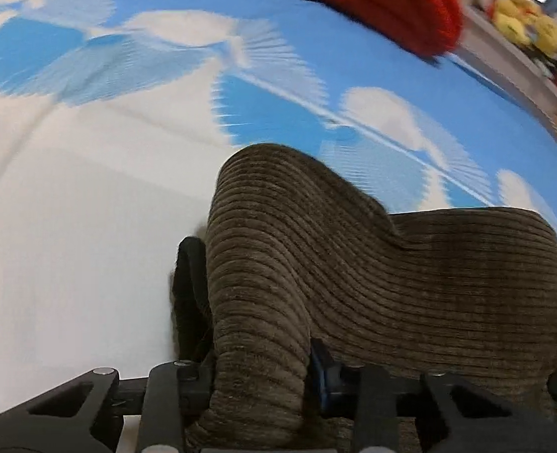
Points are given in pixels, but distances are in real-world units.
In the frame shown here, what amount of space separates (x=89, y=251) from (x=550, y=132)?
4.837 ft

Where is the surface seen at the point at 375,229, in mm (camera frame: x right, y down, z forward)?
(53, 1, 198)

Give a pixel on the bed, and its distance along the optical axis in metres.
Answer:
[8,204], 0.201 metres

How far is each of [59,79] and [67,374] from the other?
0.873 feet

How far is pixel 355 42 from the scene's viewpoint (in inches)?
24.58

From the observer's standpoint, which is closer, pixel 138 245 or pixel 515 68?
pixel 138 245

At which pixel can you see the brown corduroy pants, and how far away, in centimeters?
[381, 284], 18.9 centimeters

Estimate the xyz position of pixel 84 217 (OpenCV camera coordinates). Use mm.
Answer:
(-129, -8, 222)

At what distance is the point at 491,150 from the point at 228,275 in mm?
665

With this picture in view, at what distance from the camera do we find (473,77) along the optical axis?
2.984ft

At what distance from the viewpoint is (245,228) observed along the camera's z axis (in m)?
0.144

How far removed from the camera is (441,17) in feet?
2.123

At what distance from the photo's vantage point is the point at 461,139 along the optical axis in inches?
22.30

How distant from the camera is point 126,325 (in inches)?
7.68

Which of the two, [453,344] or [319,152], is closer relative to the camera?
[453,344]

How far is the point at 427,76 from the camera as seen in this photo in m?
0.692

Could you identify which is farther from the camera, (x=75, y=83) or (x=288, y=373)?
(x=75, y=83)

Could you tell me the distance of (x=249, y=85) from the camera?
15.22 inches

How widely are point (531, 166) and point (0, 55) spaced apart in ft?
3.178
